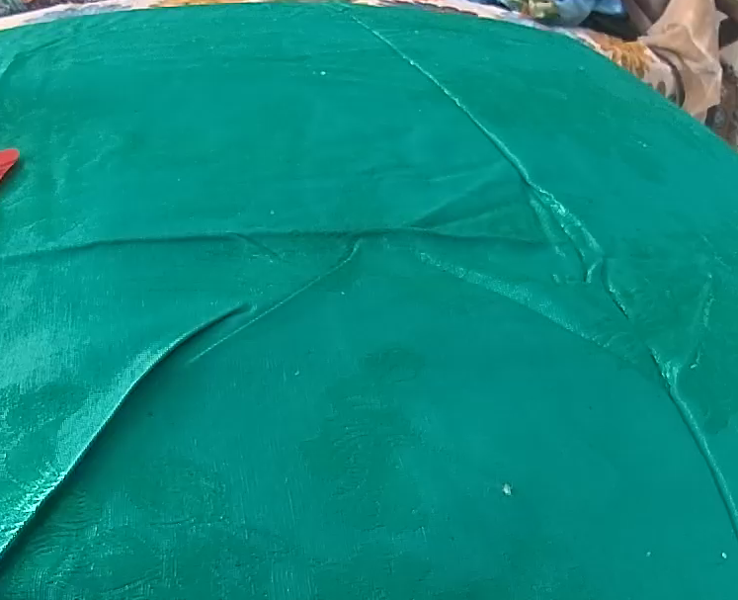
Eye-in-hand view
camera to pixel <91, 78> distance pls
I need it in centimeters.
31.3
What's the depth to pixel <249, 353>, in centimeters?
15.9
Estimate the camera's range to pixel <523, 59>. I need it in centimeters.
43.5
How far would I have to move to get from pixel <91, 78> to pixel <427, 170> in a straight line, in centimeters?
20.1
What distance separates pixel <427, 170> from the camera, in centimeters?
25.5
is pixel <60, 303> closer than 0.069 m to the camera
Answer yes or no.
no
